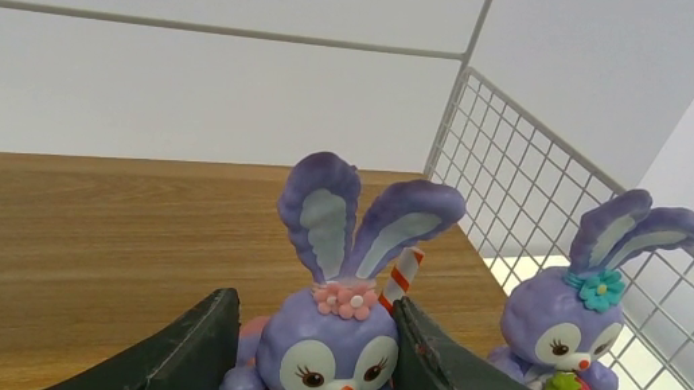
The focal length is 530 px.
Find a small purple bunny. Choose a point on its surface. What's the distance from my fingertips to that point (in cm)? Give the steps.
Where the fingertips would meet: at (313, 306), depth ≈ 14.9 cm
Small purple bunny: at (562, 320), depth ≈ 15.1 cm
Ahead = object depth - fingertip depth = 15.1 - 14.9 = 0.2 cm
Right of the fingertips ≈ 7.2 cm
Down from the fingertips ≈ 0.5 cm
Distance = √(ahead² + right² + down²) = √(0.2² + 7.2² + 0.5²) = 7.2 cm
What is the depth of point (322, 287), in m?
0.10
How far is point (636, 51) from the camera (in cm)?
56.9
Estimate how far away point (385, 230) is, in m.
0.10
